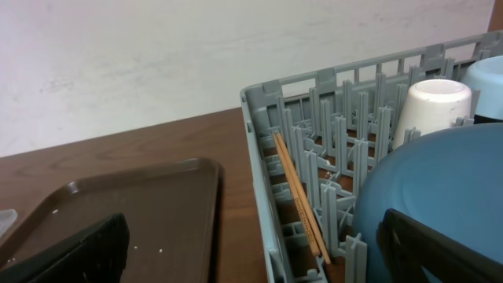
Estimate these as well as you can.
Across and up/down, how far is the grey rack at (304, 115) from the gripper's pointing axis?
99 millimeters to the right, then 82 millimeters down.
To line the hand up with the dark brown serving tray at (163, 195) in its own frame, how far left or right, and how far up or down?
134 millimeters to the left, then 168 millimeters down.
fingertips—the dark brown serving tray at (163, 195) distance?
329 millimeters.
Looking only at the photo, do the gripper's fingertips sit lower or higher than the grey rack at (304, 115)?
Lower.
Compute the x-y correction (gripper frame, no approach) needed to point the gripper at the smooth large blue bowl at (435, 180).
124 millimeters to the right, then 23 millimeters down.
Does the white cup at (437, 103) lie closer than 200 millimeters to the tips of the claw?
No.
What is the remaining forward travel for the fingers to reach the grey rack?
376 millimeters.
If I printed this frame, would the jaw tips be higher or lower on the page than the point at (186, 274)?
Higher.
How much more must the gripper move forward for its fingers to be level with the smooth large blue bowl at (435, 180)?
71 millimeters.
